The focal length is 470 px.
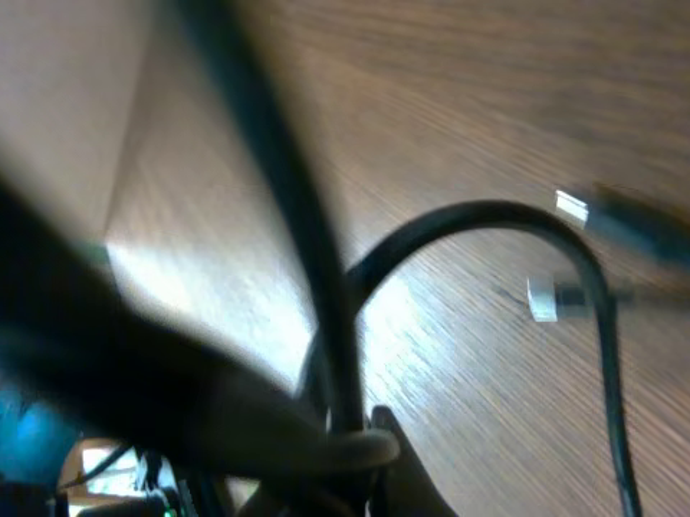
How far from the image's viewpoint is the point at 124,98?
2.269 feet

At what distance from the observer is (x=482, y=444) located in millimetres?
179

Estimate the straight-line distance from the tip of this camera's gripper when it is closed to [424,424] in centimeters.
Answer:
11.8

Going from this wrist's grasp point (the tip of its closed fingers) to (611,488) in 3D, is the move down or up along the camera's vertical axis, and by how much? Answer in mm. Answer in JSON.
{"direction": "down", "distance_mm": 37}

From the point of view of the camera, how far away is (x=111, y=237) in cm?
70.5

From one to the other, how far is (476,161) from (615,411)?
0.353 feet

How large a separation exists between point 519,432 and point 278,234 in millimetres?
201

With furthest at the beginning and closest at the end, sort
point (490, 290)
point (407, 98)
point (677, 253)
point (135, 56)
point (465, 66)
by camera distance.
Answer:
point (135, 56) > point (407, 98) > point (465, 66) > point (490, 290) > point (677, 253)

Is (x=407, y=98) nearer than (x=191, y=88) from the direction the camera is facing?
Yes

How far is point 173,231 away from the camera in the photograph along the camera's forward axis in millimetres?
484

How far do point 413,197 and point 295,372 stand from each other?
5.16 inches

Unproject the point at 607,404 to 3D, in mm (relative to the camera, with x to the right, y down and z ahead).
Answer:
(84, 46, 145)

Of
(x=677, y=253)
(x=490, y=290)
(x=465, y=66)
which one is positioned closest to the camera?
(x=677, y=253)

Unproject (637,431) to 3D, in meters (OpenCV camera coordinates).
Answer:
(0.089, 0.053, 0.138)

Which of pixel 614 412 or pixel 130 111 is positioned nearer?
pixel 614 412

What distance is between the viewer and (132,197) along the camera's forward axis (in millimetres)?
632

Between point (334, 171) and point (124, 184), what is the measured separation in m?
0.511

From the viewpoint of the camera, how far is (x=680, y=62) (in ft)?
0.456

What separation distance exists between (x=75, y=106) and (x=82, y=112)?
0.037ft

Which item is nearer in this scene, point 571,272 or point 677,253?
point 677,253

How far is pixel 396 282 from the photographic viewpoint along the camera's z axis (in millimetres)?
224

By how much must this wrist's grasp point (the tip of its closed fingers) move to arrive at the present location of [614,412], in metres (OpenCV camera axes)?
(0.082, 0.014, 0.049)

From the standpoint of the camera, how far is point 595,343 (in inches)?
5.90

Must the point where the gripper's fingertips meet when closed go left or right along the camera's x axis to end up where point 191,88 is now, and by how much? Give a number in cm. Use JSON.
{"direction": "left", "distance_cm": 16.2}

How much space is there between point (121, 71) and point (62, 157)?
0.153m

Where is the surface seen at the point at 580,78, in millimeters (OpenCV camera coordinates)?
(84, -65, 164)

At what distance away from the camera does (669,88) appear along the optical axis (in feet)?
0.462
